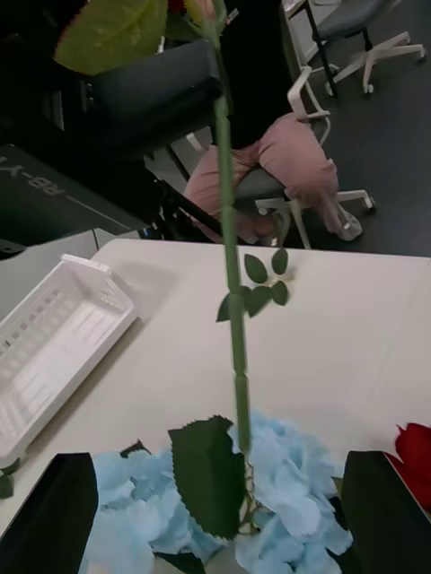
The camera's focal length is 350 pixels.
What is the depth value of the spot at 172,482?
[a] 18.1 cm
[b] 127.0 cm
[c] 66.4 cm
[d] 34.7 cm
d
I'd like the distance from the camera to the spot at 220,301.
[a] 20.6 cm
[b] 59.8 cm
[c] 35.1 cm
b
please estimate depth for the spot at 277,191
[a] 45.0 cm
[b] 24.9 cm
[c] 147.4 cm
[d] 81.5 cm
c
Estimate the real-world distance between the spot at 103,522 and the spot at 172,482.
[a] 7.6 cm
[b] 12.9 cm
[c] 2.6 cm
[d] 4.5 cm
a
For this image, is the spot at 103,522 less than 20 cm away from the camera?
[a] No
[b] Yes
a
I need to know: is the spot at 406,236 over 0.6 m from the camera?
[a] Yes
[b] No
a
